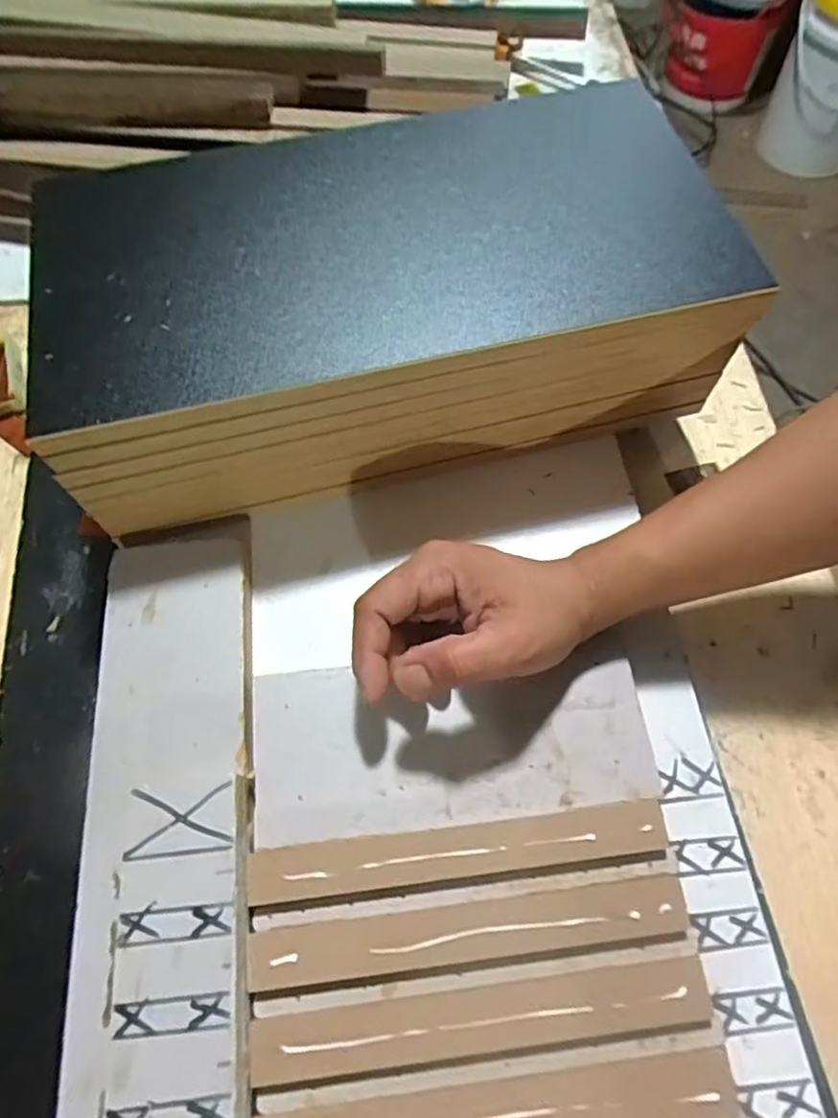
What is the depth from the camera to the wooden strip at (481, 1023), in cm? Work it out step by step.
Edges: (251, 1055), (708, 988)
Real size across the line of sight: about 18.4 cm
Size in the image = sqrt((708 - 251)^2 + (1055 - 988)^2) = 462 px
Focal length: about 640 px
Distance from the camera = focal length * real size / size in the image = 640 * 18.4 / 462 = 25.5 cm
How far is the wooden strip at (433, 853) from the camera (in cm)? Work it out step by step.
Edges: (247, 881), (662, 822)
Real size across the line of sight: about 18.5 cm
Size in the image = sqrt((662 - 247)^2 + (881 - 822)^2) = 419 px
Distance from the camera = focal length * real size / size in the image = 640 * 18.5 / 419 = 28.3 cm
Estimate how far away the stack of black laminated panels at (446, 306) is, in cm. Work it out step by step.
Edges: (28, 404), (771, 273)
Real size across the line of sight: about 43.4 cm
Size in the image = sqrt((771 - 28)^2 + (404 - 273)^2) = 754 px
Distance from the camera = focal length * real size / size in the image = 640 * 43.4 / 754 = 36.8 cm
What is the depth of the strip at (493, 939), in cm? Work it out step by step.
Edges: (247, 964), (684, 905)
Real size across the line of sight: about 18.3 cm
Size in the image = sqrt((684 - 247)^2 + (964 - 905)^2) = 441 px
Distance from the camera = focal length * real size / size in the image = 640 * 18.3 / 441 = 26.6 cm
